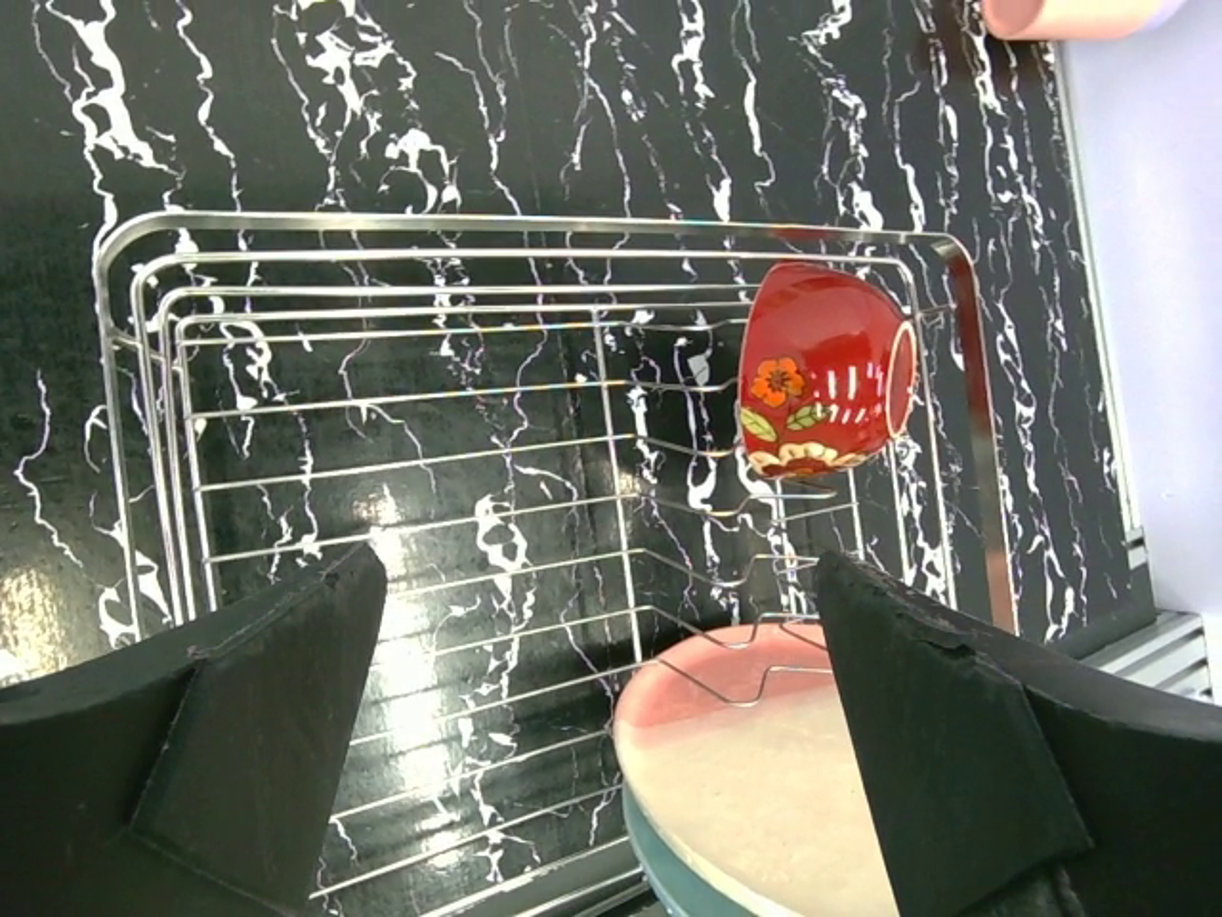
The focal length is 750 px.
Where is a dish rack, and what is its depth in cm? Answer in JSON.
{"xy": [489, 400], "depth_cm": 39.0}
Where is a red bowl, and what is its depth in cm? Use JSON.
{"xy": [829, 344], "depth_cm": 34.9}
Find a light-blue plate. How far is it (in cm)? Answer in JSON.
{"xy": [680, 889], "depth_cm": 28.7}
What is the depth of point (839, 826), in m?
0.297
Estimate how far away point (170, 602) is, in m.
0.319
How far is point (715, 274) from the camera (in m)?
0.460
